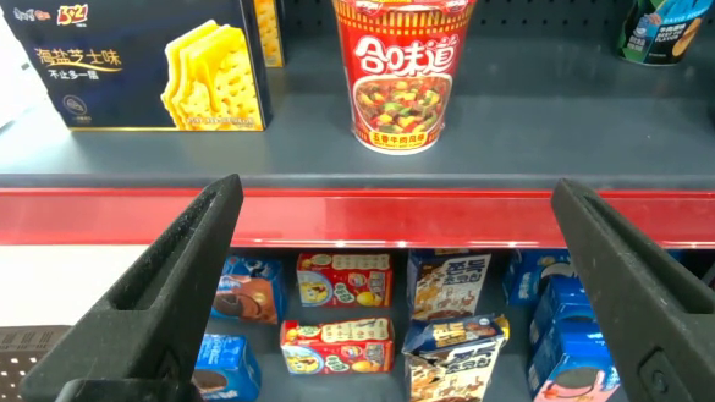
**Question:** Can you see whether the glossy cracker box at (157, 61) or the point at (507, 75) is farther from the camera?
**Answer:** The point at (507, 75)

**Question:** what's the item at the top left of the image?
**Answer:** It's a dark box with yellow crackers pictured on the front.

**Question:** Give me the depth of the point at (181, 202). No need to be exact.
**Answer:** 268 millimeters

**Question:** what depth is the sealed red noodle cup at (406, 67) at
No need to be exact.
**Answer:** 244 millimeters

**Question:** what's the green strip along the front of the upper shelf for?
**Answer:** strip is red, not green

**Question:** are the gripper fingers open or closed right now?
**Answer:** The gripper fingers are open, with a wide gap between them.

